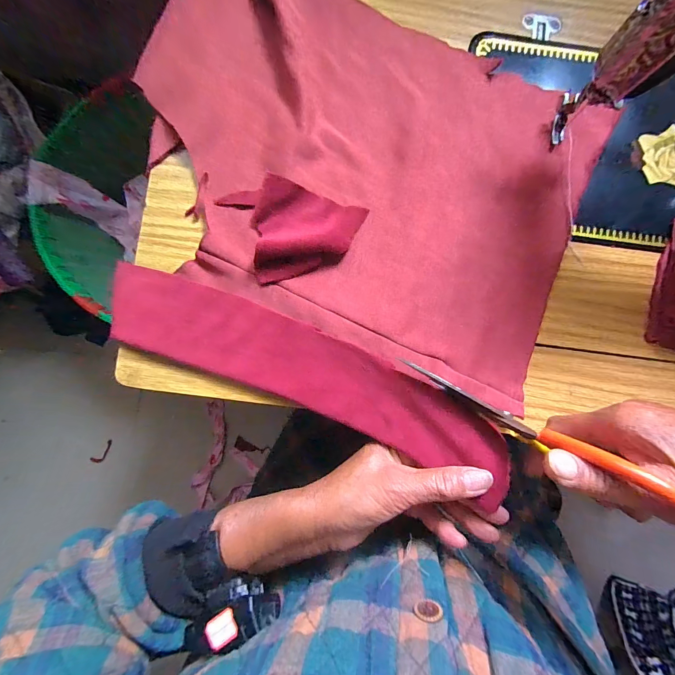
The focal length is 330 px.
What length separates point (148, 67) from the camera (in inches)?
10.72

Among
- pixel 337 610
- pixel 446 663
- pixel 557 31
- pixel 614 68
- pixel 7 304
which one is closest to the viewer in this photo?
pixel 446 663

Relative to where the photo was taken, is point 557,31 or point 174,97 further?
point 557,31

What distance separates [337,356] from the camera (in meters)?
0.261

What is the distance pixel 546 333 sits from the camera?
273mm

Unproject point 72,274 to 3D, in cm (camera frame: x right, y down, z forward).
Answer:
(-48.2, -11.3, 61.9)

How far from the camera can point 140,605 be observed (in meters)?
0.233

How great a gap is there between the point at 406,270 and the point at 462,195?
0.080 m

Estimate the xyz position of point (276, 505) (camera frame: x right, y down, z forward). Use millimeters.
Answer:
(-45, 126, 244)

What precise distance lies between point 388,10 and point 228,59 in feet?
0.472

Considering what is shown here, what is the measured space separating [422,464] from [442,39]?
14.18 inches

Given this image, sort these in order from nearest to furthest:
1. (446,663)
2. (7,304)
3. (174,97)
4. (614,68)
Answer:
(446,663), (614,68), (174,97), (7,304)

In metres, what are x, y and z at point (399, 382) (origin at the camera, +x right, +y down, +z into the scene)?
(0.049, 0.036, 0.255)

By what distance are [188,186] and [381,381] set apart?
0.226 metres

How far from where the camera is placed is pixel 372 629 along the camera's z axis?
0.179 metres

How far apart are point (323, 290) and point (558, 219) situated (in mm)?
207

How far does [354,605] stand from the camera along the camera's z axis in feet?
0.650

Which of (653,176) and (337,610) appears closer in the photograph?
(337,610)

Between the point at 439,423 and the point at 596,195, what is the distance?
0.248 meters

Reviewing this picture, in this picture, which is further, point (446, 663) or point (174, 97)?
point (174, 97)

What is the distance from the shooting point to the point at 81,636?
217mm

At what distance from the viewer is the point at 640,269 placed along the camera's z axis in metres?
0.281

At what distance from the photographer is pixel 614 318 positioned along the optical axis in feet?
0.911
